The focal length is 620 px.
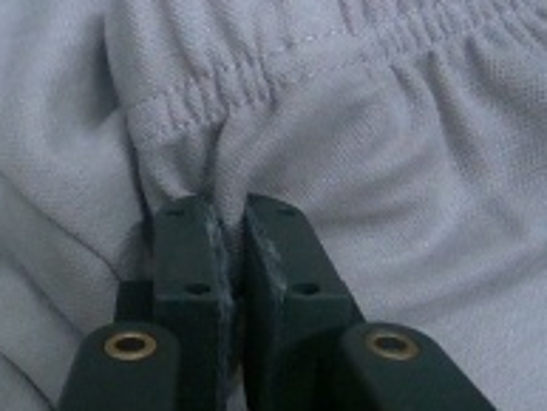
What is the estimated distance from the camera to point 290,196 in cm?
11.0

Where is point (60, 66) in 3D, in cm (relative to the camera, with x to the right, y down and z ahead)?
(-4.0, -2.6, 11.3)

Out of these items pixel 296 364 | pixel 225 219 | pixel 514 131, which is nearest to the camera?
pixel 296 364

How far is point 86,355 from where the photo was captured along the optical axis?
6.6cm

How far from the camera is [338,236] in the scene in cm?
10.8

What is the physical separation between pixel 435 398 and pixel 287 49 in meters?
0.073

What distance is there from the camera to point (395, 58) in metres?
0.128

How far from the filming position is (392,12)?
130 millimetres

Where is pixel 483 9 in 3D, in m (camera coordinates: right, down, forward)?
(0.041, -0.039, 0.133)

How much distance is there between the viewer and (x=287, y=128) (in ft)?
0.364

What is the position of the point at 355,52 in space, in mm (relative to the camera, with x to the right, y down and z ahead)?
(15, -29, 124)

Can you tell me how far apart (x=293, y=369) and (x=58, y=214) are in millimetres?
45

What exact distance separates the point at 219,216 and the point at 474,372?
0.152 ft

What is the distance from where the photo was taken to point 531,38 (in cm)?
13.1

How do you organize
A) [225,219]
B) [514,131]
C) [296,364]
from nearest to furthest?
[296,364] < [225,219] < [514,131]

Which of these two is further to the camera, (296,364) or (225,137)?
(225,137)

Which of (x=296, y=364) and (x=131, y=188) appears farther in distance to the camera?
(x=131, y=188)

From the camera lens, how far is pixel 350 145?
0.115m

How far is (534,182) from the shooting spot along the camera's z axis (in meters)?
0.119

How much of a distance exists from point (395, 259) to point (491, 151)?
3.1 cm

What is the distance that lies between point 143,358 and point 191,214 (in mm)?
34
